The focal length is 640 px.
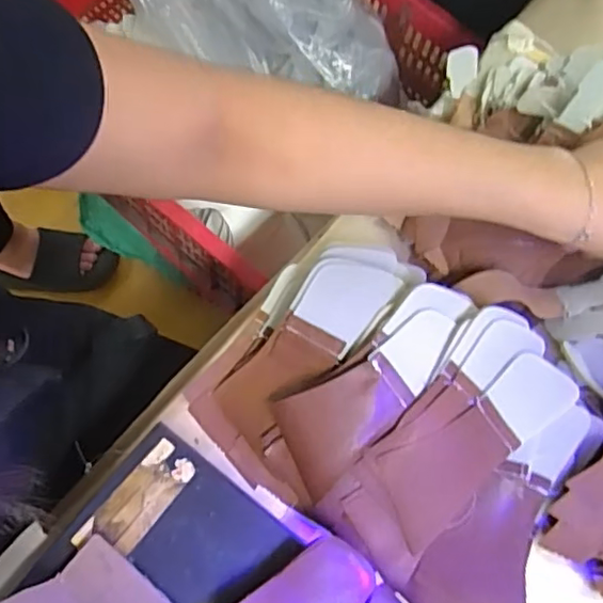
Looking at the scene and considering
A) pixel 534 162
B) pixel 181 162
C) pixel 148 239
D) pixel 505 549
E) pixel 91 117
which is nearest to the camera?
pixel 91 117

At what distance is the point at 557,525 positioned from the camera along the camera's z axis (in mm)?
393

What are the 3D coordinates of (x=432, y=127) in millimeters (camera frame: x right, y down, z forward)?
(72, -95, 357)

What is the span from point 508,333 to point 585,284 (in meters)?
0.095

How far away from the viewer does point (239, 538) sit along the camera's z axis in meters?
0.384

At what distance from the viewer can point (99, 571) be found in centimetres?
35.7

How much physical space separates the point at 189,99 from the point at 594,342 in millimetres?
319

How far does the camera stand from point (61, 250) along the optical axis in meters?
1.162

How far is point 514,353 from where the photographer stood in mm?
415

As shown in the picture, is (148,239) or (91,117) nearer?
(91,117)

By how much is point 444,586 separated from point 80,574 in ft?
0.715

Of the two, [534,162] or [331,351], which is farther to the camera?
[331,351]

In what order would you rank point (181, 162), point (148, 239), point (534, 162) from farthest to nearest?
point (148, 239) → point (534, 162) → point (181, 162)

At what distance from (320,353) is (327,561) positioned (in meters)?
0.125

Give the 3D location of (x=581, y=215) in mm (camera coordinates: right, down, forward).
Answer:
(149, -46, 351)

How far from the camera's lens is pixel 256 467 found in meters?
0.420

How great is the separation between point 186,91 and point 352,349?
0.183 meters

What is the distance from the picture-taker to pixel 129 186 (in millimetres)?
322

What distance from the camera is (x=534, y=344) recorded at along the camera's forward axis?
0.422 meters

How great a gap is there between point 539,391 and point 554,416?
1.9 centimetres

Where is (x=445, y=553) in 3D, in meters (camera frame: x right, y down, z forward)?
(0.089, 0.157, 0.398)

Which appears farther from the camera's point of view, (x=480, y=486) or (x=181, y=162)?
(x=480, y=486)

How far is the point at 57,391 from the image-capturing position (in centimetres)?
46.3
